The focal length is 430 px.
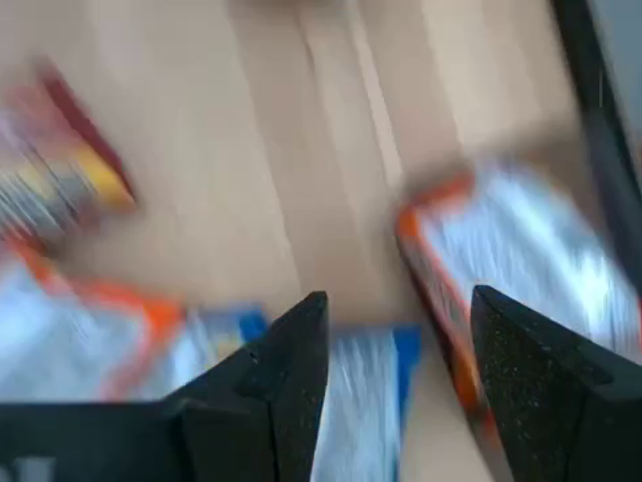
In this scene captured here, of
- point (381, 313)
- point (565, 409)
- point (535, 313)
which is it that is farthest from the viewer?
point (381, 313)

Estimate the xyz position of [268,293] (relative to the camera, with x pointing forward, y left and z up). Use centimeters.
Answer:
(31.3, 3.7, -3.7)

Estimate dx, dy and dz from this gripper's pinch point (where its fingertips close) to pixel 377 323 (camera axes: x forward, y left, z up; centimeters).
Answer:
(20.4, -2.2, -4.1)

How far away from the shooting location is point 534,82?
1.028ft

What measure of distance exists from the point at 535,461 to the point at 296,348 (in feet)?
0.153

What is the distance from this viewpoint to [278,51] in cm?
31.7

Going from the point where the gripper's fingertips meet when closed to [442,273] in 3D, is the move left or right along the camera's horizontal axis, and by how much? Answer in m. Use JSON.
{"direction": "right", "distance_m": 0.050}

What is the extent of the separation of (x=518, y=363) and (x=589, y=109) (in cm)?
30.8

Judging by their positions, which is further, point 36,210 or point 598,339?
point 36,210

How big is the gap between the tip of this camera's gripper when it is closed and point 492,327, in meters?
0.026

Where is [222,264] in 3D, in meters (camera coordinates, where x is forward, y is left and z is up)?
(0.314, 0.069, -0.017)

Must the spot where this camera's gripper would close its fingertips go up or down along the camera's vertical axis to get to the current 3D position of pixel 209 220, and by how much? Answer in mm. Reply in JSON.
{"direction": "up", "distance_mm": 33}

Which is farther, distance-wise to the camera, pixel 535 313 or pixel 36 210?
pixel 36 210

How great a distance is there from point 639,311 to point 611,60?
195mm

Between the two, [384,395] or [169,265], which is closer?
[384,395]

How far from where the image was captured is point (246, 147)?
31.6 cm

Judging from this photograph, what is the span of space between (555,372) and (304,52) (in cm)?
30.0

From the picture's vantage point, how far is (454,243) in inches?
9.55

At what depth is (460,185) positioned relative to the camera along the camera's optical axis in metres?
0.259

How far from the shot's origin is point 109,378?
271 mm

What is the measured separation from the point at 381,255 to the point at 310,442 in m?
0.235

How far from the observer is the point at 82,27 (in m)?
0.318

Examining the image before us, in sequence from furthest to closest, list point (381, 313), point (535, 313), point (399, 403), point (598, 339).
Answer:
point (381, 313) > point (399, 403) > point (598, 339) > point (535, 313)

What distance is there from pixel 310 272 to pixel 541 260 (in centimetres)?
15.5

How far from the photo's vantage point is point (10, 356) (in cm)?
25.6

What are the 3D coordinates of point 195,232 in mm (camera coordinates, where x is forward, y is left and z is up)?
(315, 88, 6)

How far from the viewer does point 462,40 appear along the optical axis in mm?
315
